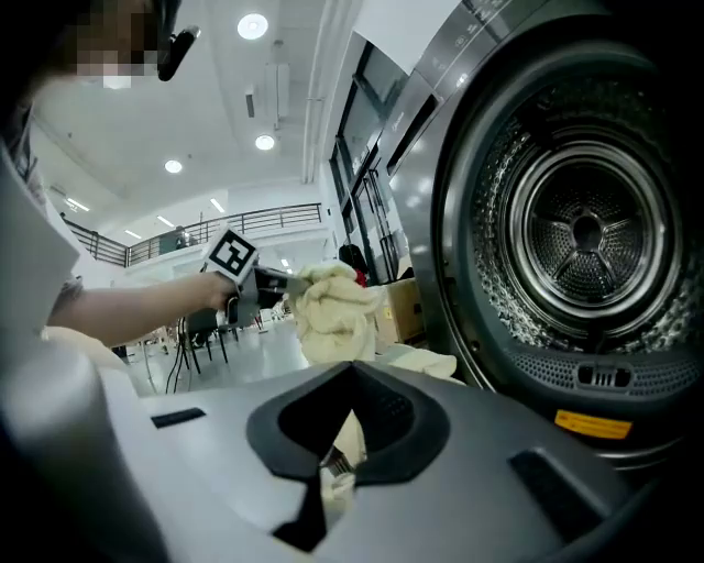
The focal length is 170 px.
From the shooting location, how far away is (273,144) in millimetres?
3938

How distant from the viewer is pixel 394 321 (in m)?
1.04

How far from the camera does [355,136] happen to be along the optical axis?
3052 mm

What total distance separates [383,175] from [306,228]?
3450 mm

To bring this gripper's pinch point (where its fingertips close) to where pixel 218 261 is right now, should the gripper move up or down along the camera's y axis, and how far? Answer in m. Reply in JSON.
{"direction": "up", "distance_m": 0.077}

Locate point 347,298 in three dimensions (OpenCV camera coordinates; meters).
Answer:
(-0.007, 0.035, 0.281)

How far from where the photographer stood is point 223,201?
4.71 meters

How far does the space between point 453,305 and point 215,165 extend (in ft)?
22.96

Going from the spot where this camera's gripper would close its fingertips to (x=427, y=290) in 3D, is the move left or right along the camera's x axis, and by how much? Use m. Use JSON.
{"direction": "right", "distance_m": 0.150}

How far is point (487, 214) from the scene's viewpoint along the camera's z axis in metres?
0.20

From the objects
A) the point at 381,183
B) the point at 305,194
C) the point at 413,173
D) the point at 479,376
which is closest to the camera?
the point at 479,376

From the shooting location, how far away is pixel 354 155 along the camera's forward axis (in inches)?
131.82

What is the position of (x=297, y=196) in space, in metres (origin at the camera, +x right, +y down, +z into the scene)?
(-1.970, -3.029, 5.604)

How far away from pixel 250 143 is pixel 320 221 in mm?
3479

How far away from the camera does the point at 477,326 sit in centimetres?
21.0

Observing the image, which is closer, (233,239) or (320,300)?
(233,239)

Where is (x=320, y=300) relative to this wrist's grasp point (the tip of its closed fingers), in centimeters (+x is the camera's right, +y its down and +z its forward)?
(-4.6, -1.3, 18.1)

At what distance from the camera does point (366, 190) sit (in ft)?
9.20

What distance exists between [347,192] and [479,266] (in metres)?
4.14

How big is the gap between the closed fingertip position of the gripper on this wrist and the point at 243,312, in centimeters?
21.7

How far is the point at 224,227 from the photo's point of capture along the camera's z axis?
19.9cm

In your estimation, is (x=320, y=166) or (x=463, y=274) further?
(x=320, y=166)

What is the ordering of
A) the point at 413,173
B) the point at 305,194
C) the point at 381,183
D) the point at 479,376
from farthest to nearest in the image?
the point at 305,194, the point at 381,183, the point at 413,173, the point at 479,376

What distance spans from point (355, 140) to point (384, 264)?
9.568ft

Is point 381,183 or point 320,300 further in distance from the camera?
point 381,183

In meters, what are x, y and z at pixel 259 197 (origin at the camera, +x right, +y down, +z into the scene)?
(-3.320, -2.926, 5.203)

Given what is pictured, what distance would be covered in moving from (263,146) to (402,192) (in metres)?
5.89
